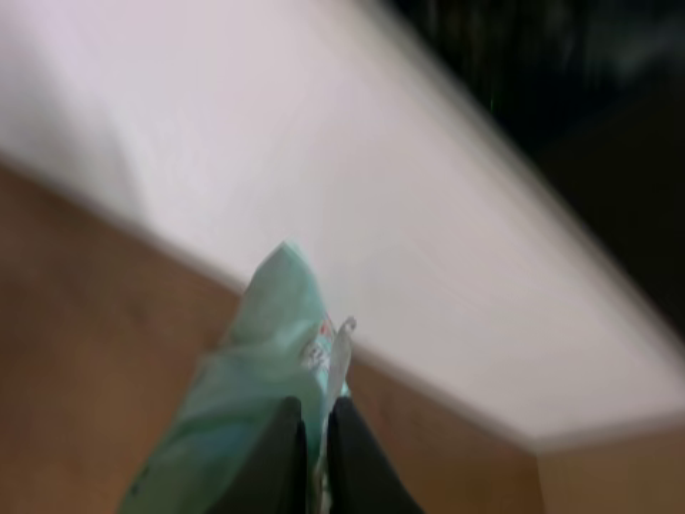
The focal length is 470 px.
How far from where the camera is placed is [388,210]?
1.717ft

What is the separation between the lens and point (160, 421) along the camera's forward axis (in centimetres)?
49.1

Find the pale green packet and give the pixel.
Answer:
[259,379]

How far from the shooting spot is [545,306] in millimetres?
667

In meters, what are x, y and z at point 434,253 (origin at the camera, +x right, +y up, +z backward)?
(0.112, 0.004, -0.580)

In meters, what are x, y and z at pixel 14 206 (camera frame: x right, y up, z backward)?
(-0.349, 0.054, -0.467)

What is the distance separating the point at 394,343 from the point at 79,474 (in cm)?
48.2

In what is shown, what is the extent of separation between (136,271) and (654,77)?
569 mm

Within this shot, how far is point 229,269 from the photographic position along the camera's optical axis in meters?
0.614

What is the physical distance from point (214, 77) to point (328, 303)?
1.197 ft

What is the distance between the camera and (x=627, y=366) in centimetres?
79.7

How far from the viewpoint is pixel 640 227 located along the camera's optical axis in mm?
585

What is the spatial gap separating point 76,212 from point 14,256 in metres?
0.089

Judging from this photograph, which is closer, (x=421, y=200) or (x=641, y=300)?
(x=421, y=200)

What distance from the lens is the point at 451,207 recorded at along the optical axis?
51.9 centimetres

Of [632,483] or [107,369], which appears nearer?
[107,369]

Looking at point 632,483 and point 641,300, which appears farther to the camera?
point 632,483

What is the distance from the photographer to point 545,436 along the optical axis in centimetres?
106.9
